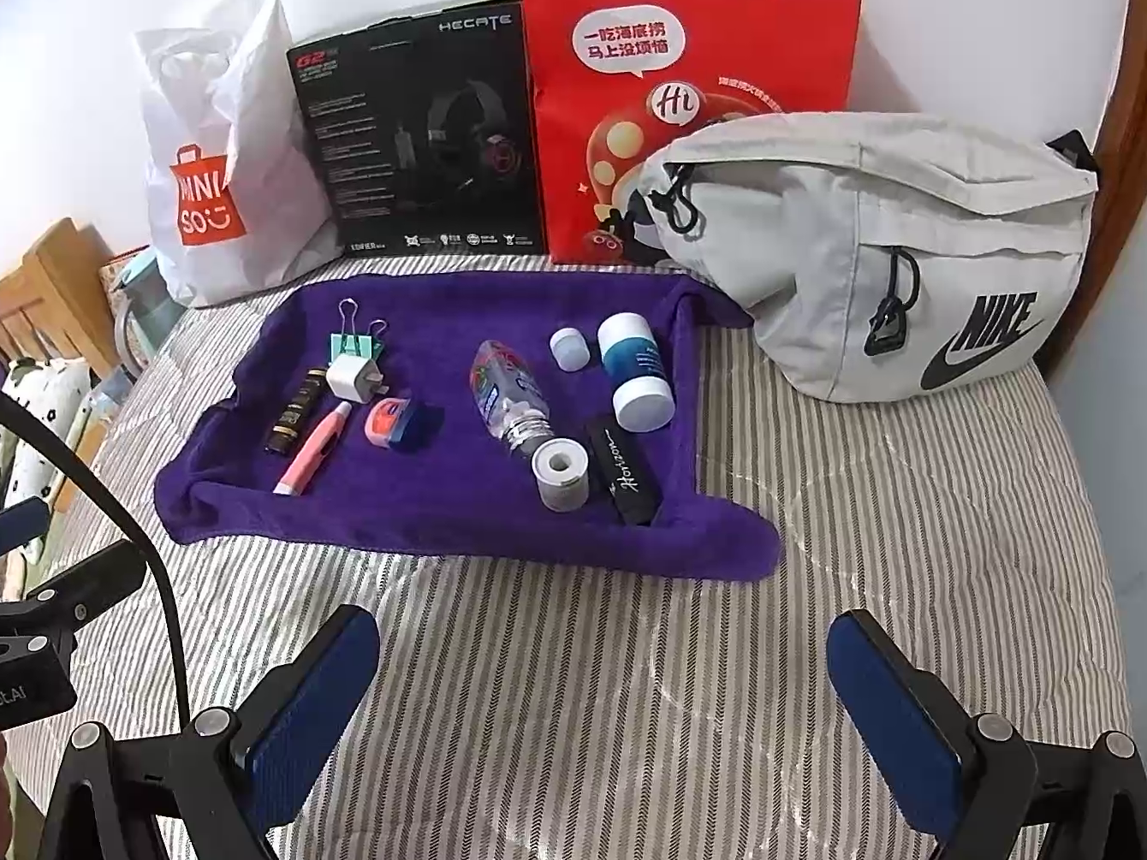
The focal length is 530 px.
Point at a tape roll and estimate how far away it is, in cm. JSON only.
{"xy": [561, 461], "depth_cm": 28.7}
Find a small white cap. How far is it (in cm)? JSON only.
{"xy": [643, 404], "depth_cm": 30.3}
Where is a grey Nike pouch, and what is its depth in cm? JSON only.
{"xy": [894, 253], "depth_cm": 24.7}
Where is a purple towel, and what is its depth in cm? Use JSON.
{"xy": [448, 496], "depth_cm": 30.5}
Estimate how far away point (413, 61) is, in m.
0.30
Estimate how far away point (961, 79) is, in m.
0.30
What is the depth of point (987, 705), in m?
0.22
